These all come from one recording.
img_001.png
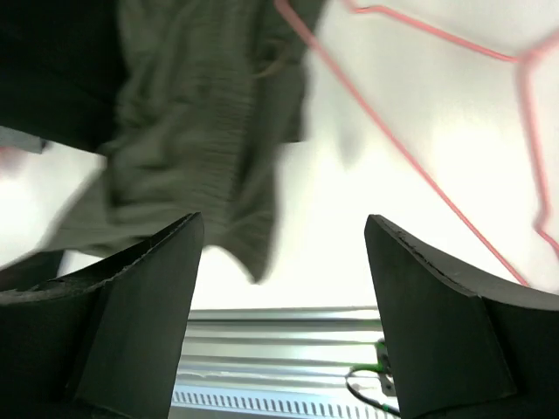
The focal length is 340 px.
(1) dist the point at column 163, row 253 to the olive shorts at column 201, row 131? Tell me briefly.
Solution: ~28.2 cm
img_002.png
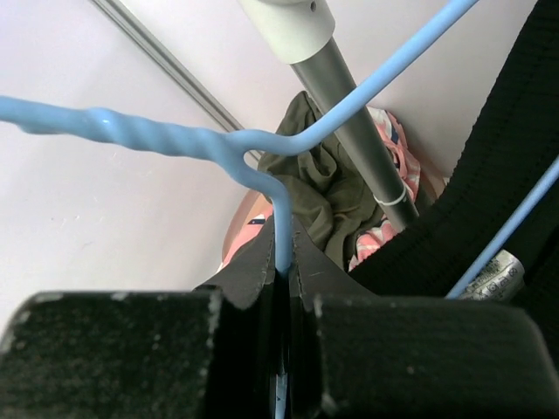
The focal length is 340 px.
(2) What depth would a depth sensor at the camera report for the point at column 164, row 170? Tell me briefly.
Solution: 75.5 cm or so.
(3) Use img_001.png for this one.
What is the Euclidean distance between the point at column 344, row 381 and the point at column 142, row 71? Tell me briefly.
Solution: 43.1 cm or so.
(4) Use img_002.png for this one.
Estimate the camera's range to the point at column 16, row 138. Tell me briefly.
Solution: It's roughly 56.1 cm from the lens.
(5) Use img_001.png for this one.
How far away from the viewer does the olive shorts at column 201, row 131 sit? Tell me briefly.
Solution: Somewhere near 36.5 cm.
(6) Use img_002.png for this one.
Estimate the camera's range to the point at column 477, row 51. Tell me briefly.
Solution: Around 35.3 cm.
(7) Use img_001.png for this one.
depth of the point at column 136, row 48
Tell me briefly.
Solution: I'd estimate 36.8 cm.
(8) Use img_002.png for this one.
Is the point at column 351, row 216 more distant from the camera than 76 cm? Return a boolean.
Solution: False
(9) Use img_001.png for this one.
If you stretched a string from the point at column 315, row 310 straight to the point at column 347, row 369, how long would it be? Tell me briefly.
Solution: Around 8.3 cm, point to point.
